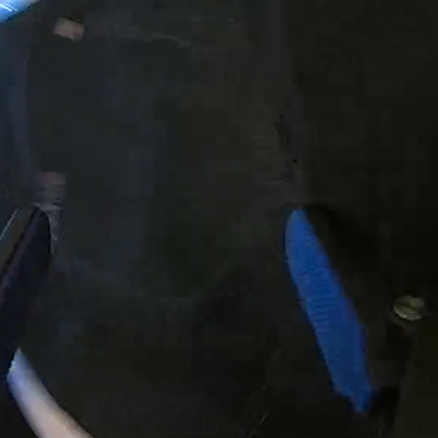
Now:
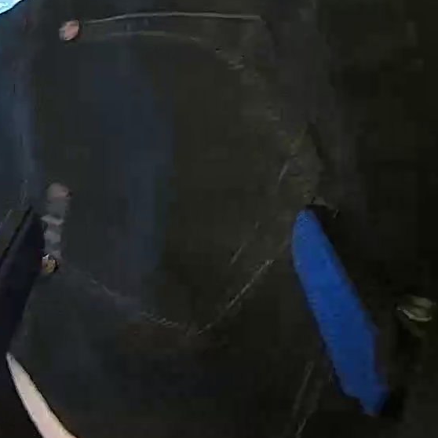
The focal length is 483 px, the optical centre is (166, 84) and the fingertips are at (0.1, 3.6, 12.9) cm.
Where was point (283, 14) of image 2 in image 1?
[265, 19]
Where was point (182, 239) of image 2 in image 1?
[173, 230]
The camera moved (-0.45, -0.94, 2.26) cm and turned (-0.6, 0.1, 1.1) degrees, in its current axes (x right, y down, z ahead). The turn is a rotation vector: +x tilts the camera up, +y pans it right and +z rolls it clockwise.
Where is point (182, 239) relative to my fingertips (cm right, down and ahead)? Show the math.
Same point in image 1: (173, 230)
Lens distortion: too large to triangulate
Estimated depth: about 17.9 cm
Right of the camera: about 0.6 cm
Down from the camera: about 5.9 cm
Offset = (right, down, depth) - fingertips = (0.6, 5.9, 17.9) - (0.1, 3.6, 12.9) = (0.5, 2.3, 5.0) cm
Between the fingers? no
